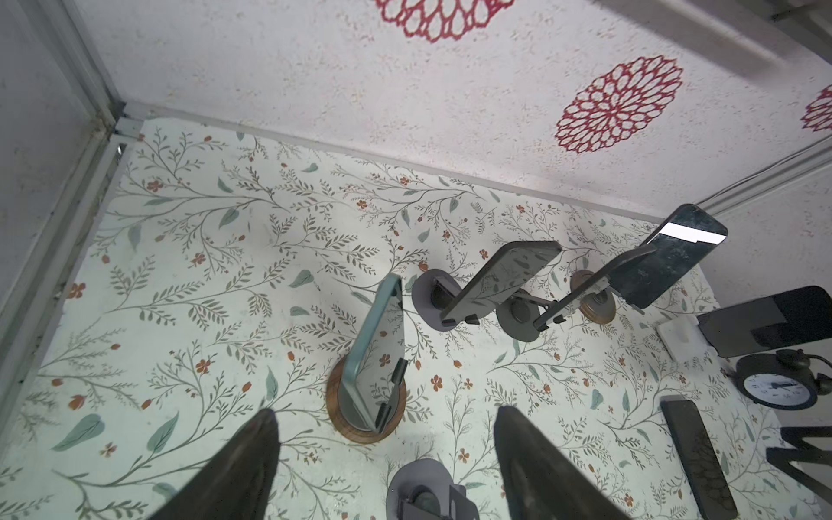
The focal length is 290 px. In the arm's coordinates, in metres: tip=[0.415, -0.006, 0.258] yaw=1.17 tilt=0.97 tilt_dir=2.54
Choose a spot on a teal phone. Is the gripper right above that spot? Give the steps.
Teal phone: at (362, 371)
Going straight down, the gripper lands at: (319, 421)
Offset right in the image ≈ 0.004 m
Offset up in the image ≈ 0.024 m
Image right, in the arm's axes = (cos(yaw), sin(yaw)) = (cos(1.17), sin(1.17)) = (0.390, 0.921)
Image up, in the arm's axes = (-sin(yaw), cos(yaw)) = (-0.921, 0.390)
Move = offset right × image right + offset up × image up = 0.004 × (0.390, 0.921) + 0.024 × (-0.921, 0.390) = (-0.021, 0.013) m
Goal = tip + move = (0.415, -0.006) + (-0.021, 0.013) = (0.394, 0.007) m
Length of the move = √((-0.021)² + 0.013²) = 0.025 m
Lined up (within 0.02 m)? 0.025 ≥ 0.02, so no
